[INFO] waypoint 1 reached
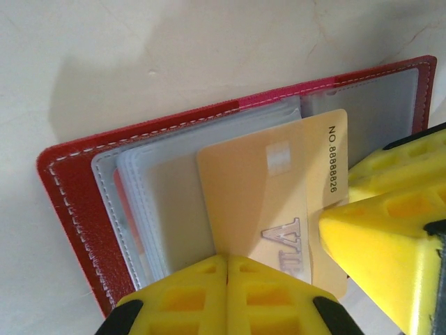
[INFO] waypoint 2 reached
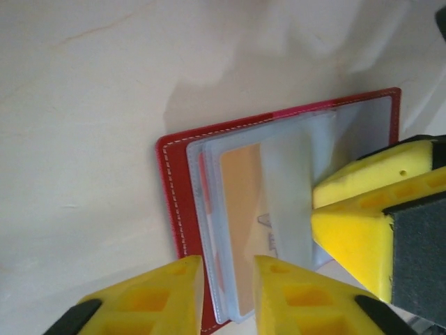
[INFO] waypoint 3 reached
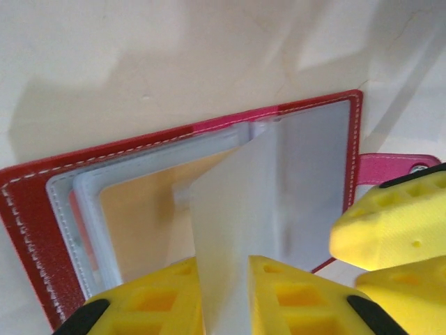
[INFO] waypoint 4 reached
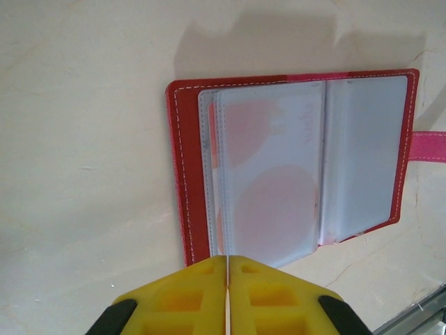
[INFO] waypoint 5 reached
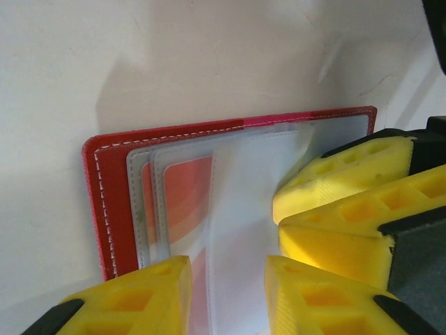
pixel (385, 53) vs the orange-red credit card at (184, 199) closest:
the orange-red credit card at (184, 199)
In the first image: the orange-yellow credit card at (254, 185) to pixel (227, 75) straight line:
3.6 cm
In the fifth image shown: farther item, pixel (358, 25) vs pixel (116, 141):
pixel (358, 25)
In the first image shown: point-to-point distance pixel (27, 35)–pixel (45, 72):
0.8 cm
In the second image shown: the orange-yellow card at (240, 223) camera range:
12.9 cm
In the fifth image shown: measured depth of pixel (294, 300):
6.2 cm
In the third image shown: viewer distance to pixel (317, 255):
16.7 cm
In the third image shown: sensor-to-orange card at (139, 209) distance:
8.9 cm
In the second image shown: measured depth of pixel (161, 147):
10.9 cm
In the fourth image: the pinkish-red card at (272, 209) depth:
13.3 cm
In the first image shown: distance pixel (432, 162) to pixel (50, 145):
11.7 cm
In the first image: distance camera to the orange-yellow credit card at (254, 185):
8.8 cm
